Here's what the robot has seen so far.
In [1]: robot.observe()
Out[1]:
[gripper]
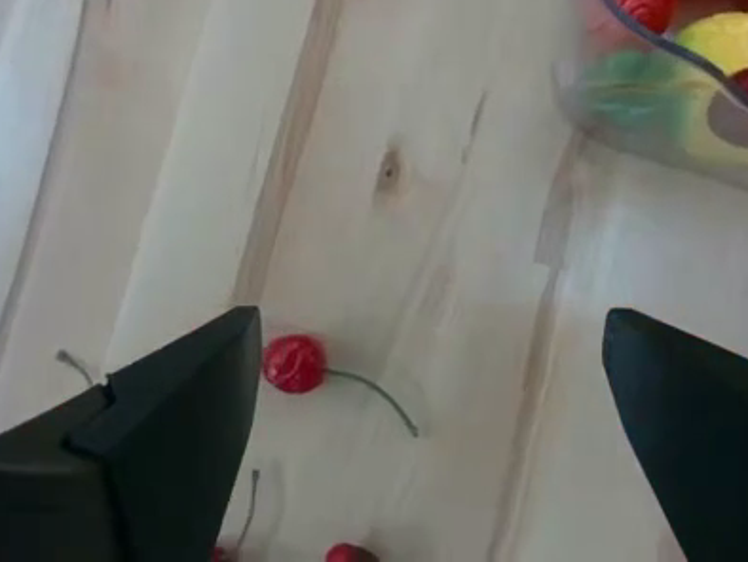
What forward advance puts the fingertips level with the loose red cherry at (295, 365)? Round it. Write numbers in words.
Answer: Nine centimetres
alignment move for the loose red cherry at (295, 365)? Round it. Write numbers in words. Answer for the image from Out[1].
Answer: Left: four centimetres, down: seven centimetres
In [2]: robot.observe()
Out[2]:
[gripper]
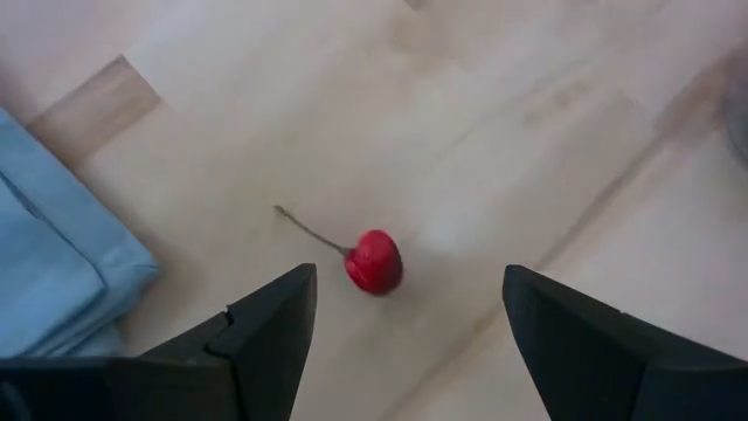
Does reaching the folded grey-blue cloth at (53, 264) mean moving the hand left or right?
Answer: Left
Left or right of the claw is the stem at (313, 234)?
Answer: Left
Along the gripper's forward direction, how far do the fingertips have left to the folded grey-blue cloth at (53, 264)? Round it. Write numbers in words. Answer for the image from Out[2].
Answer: One centimetre
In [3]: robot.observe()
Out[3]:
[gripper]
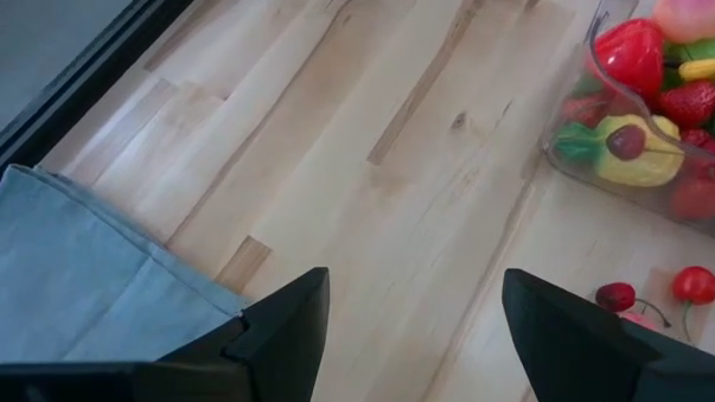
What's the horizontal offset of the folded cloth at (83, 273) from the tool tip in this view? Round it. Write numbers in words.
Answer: Left: twenty-two centimetres
